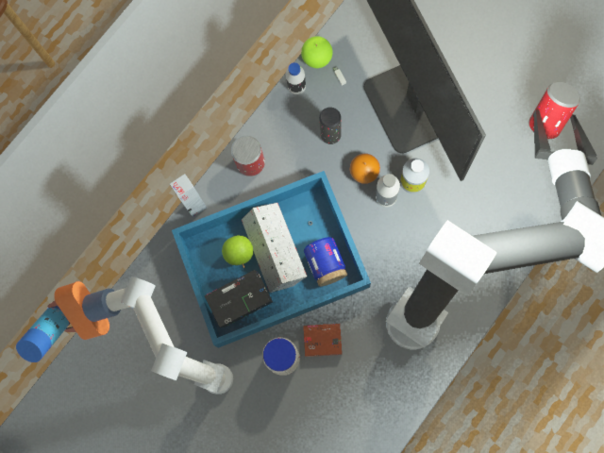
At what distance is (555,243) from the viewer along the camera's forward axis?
1.59 metres

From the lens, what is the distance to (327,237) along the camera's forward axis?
2.06m

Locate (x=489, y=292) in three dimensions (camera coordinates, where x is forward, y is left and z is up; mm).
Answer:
(2073, -457, -160)

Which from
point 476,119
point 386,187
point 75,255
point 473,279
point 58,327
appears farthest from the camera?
point 75,255

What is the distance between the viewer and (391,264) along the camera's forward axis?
210.0 centimetres

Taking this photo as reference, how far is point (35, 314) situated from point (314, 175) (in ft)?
3.88

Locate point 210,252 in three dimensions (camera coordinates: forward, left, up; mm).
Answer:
(2125, 228, -65)

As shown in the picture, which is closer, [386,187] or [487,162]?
[386,187]

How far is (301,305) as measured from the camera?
2.01m

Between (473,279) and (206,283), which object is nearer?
(473,279)

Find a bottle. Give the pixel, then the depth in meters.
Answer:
[414, 176], 2.031 meters

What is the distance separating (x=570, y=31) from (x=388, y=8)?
571mm

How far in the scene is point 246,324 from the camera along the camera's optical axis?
6.826 ft

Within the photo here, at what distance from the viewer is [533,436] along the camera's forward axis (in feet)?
8.47

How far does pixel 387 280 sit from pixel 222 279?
1.341ft

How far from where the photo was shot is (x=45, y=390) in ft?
6.79

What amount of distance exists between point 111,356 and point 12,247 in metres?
0.49

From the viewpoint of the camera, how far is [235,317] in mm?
1969
